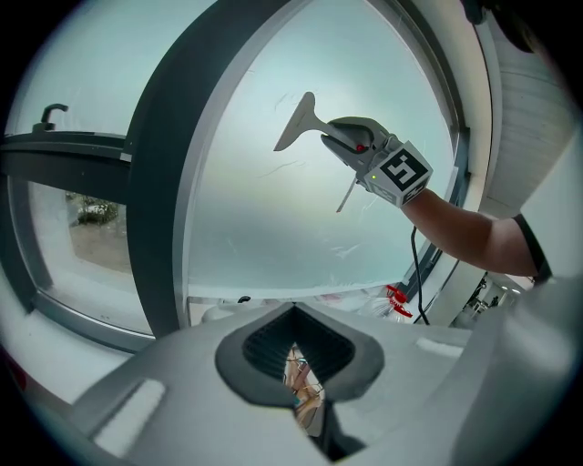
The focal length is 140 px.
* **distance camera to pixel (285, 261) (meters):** 0.397
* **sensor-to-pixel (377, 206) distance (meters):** 0.465
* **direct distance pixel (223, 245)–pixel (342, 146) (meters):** 0.329
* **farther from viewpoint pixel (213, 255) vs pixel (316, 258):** pixel (316, 258)
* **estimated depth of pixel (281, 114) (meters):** 0.232
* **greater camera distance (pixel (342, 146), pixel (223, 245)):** pixel (223, 245)
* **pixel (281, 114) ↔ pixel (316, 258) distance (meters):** 0.404
